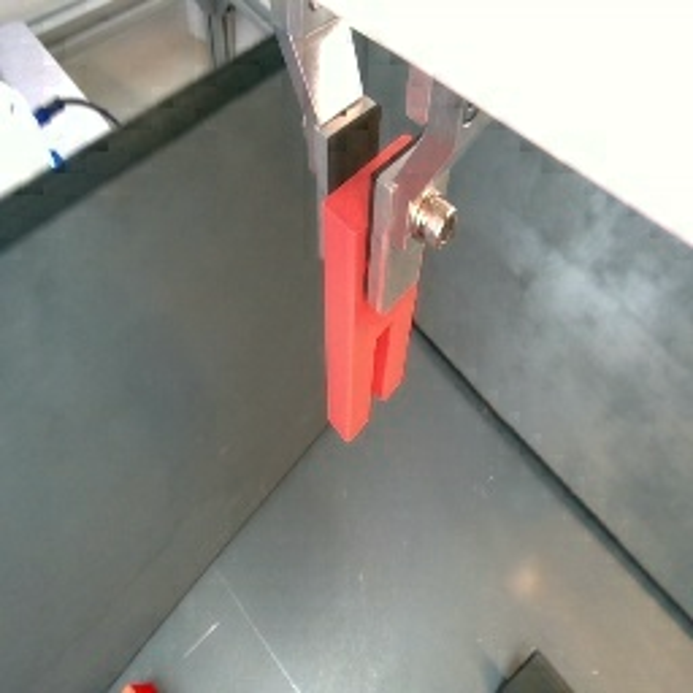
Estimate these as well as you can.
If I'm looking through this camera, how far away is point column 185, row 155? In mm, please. about 279 millimetres
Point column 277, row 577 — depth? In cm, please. about 33.4 centimetres
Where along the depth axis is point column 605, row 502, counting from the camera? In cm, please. about 37.0 centimetres
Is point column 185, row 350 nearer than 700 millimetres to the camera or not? yep
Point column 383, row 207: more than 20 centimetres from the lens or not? nope
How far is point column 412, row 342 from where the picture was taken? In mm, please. about 434 millimetres
